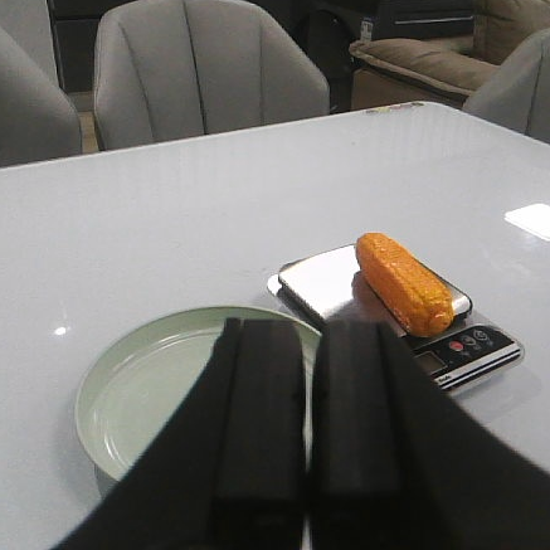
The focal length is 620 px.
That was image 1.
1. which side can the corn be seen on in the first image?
right
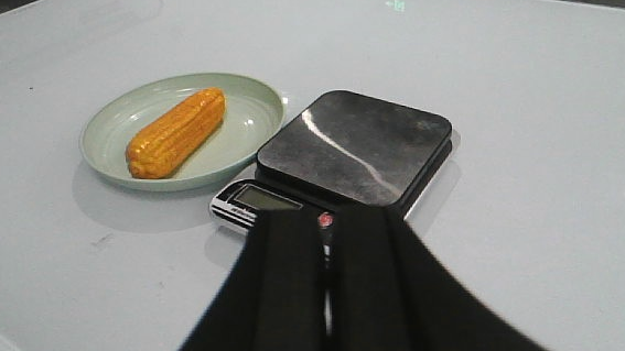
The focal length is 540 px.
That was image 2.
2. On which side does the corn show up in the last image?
left
